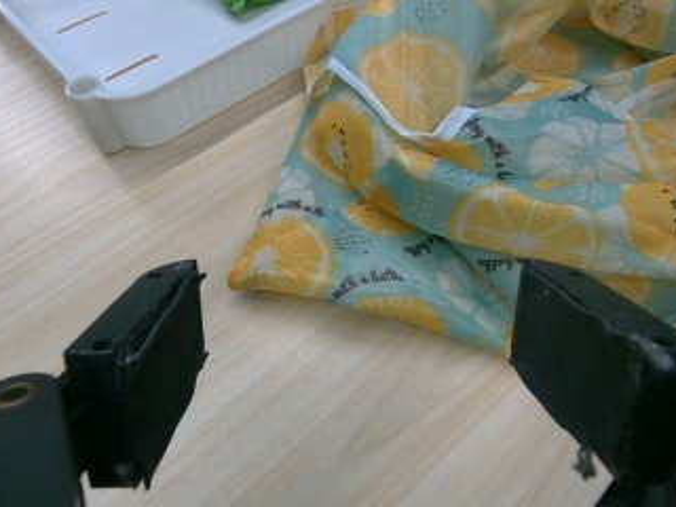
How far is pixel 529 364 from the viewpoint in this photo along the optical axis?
8.6cm

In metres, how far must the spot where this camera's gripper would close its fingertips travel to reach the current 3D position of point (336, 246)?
0.073

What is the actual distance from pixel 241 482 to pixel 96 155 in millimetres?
175

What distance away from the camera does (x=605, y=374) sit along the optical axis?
0.069 metres

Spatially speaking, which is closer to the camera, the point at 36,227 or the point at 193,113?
the point at 36,227

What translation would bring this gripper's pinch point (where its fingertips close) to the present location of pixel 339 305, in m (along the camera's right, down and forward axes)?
(-0.006, 0.014, 0.079)

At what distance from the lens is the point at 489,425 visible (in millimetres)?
170

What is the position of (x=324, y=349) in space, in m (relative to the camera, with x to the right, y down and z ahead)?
(-0.006, 0.038, 0.182)

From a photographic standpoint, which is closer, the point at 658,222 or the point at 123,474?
the point at 123,474

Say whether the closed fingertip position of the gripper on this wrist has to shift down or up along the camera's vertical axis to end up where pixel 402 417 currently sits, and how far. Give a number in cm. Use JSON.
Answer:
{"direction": "down", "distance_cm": 5.3}

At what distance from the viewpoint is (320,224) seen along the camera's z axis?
0.192 metres

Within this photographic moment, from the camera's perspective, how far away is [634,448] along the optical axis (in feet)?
0.216

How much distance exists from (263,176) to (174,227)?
5.0 cm

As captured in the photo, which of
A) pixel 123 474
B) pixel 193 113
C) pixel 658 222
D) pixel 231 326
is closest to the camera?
pixel 123 474

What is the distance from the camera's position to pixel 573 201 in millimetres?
165

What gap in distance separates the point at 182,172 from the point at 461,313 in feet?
0.488

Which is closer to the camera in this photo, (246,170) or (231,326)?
(231,326)

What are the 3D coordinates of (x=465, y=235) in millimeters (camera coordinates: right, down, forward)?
(48, -7, 176)

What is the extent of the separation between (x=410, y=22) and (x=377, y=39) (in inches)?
0.66

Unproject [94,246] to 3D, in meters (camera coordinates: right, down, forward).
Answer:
(-0.110, -0.003, 0.201)

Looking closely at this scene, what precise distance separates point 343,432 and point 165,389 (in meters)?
0.102

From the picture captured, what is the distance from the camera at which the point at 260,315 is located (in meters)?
0.188

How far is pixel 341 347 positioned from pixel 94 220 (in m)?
0.129

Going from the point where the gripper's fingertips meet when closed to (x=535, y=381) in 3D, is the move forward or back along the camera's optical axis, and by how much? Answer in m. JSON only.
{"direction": "back", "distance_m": 0.028}

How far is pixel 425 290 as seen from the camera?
0.180m

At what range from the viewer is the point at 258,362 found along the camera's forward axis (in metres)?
0.178

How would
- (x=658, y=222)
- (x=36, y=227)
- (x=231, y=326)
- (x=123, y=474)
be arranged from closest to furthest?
(x=123, y=474), (x=658, y=222), (x=231, y=326), (x=36, y=227)
